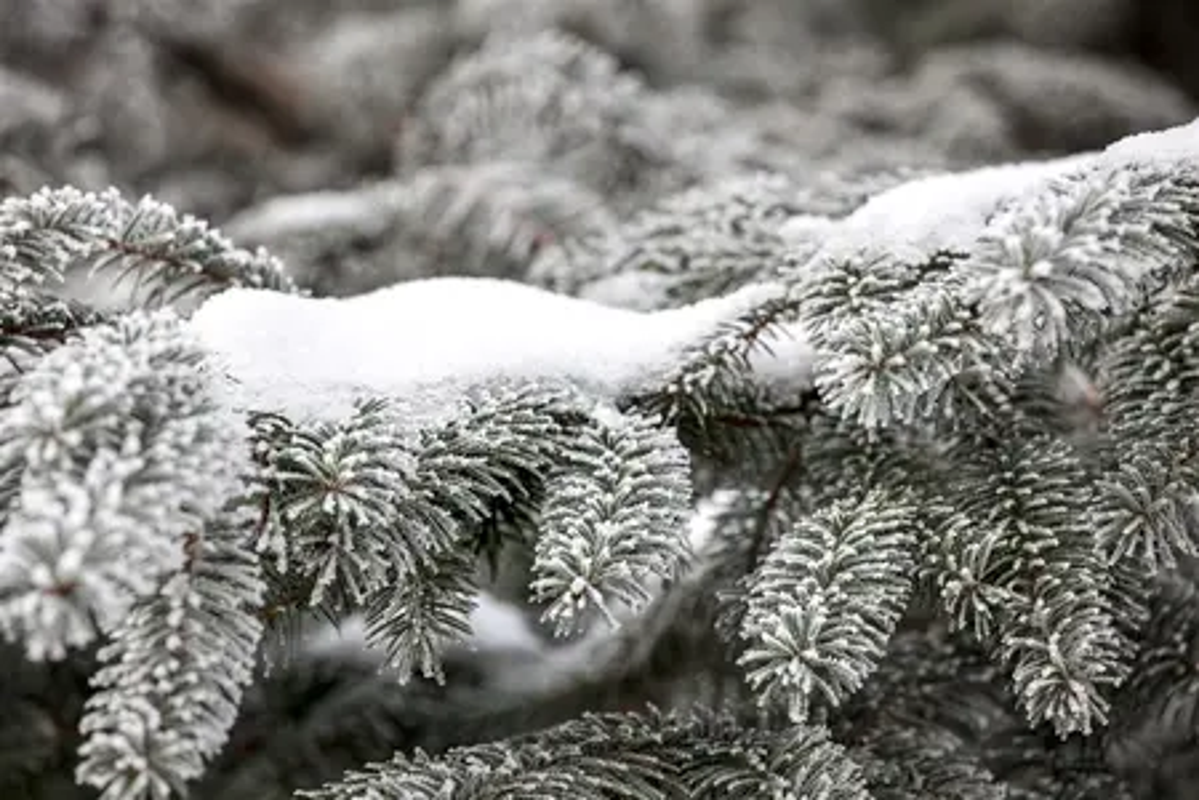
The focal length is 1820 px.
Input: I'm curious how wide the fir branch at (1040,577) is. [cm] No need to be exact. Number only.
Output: 5
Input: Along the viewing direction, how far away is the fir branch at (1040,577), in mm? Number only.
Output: 728
